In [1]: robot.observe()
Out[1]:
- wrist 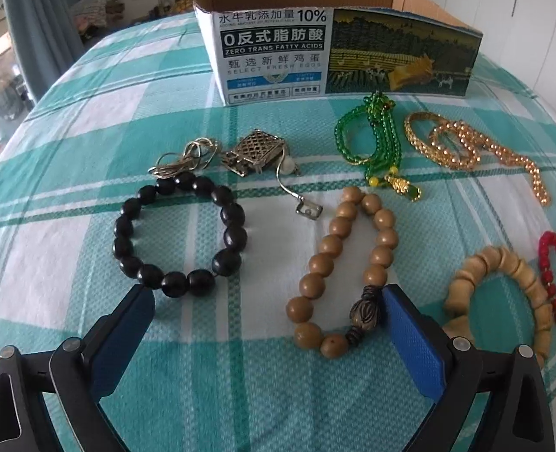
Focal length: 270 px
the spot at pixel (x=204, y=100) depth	20.6cm
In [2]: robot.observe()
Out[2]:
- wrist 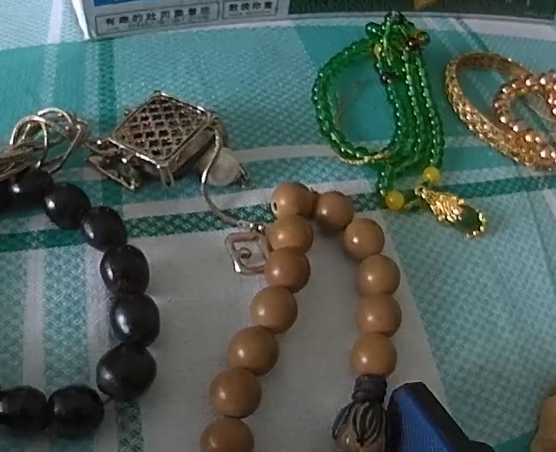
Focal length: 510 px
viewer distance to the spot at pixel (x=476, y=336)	13.5cm
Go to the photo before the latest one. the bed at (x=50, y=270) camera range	11.6cm
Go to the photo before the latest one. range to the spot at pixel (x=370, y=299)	10.8cm
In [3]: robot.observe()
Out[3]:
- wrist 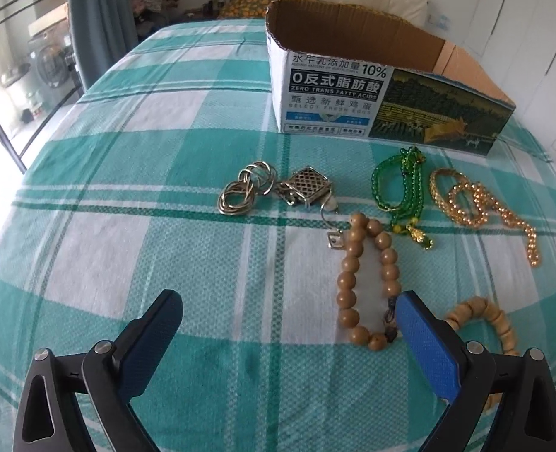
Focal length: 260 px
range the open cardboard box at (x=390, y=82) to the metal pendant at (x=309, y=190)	11.7cm
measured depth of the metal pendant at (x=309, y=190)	17.3cm
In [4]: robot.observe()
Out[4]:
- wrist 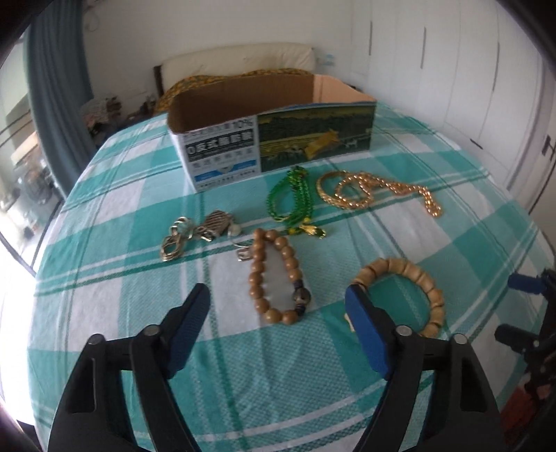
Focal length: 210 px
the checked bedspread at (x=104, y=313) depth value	14.2cm
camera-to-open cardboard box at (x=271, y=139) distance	23.5cm
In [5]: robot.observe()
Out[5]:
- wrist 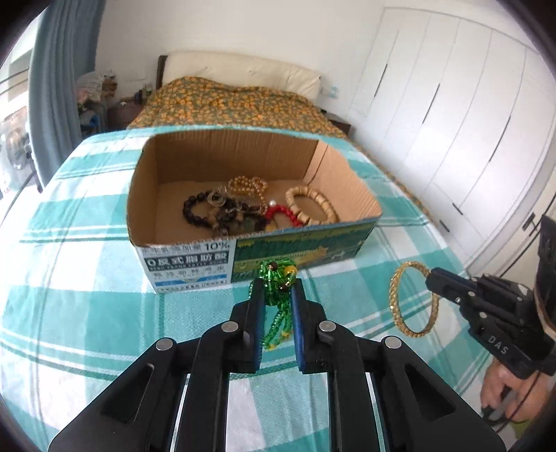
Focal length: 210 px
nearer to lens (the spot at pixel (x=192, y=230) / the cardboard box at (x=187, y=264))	the cardboard box at (x=187, y=264)
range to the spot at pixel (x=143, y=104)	158.0cm
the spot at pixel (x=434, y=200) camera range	160.3cm
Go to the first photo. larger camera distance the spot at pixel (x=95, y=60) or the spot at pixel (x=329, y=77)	the spot at pixel (x=95, y=60)
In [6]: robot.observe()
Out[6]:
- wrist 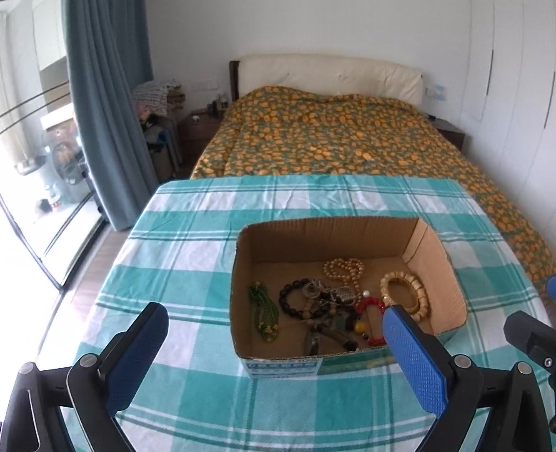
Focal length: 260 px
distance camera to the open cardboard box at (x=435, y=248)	34.1cm
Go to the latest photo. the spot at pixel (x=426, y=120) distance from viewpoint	187.5cm
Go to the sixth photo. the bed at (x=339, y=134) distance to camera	163.5cm
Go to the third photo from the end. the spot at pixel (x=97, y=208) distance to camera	24.3cm
